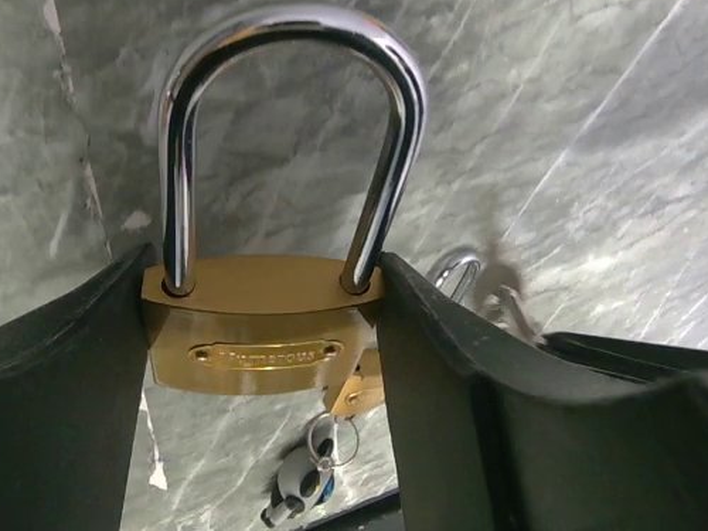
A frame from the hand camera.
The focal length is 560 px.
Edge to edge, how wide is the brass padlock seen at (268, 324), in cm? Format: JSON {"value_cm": 4.5}
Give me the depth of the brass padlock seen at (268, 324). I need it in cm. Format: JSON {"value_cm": 12.0}
